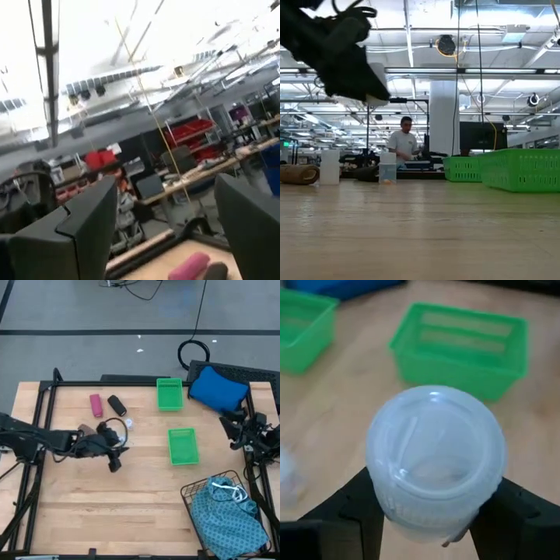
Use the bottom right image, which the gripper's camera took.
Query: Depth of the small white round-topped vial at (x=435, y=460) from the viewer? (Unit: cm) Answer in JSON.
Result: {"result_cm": 6.6}
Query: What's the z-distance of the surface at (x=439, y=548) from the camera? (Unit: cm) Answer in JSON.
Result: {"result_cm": 21.5}
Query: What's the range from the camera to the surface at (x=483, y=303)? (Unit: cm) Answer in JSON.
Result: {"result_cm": 46.8}
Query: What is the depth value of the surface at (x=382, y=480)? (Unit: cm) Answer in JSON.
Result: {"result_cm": 6.3}
